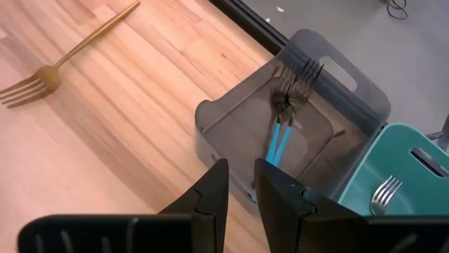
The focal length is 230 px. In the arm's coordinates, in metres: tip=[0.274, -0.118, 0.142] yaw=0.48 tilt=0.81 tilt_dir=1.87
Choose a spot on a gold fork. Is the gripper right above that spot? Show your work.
Gold fork: at (66, 57)
Where the gripper would land: (205, 203)
Error right in the picture ≈ -0.177 m
Error up in the picture ≈ 0.162 m
Picture right, in the arm's axes = (cos(yaw), sin(yaw)) = (cos(0.48), sin(0.48)) = (0.887, 0.462)
Picture up, in the arm's axes = (-sin(yaw), cos(yaw)) = (-0.462, 0.887)
Move = error right · picture right + error up · picture up = -0.177 · (0.887, 0.462) + 0.162 · (-0.462, 0.887) = (-0.232, 0.062) m
Target = tip + move = (0.274, -0.118) + (-0.232, 0.062) = (0.042, -0.056) m
Length of the move = √((-0.232)² + 0.062²) = 0.240 m
Lined up (within 0.02 m)? 0.240 ≥ 0.02, so no
